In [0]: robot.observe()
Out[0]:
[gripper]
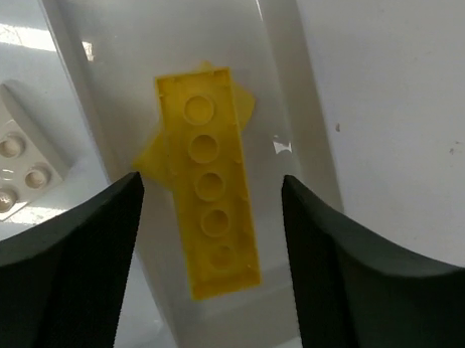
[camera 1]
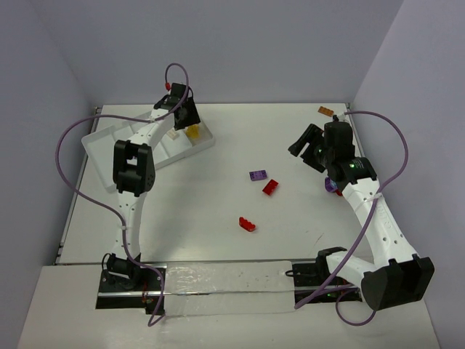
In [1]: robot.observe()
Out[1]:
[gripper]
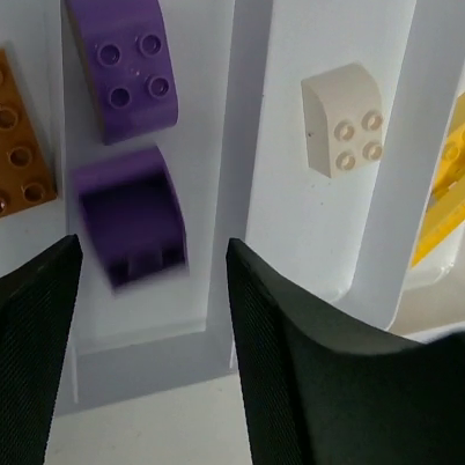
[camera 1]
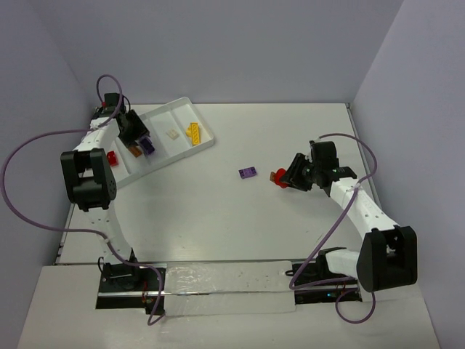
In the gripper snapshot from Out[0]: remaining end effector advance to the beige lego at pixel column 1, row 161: 10 mm
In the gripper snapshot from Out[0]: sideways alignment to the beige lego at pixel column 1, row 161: Left 86 mm
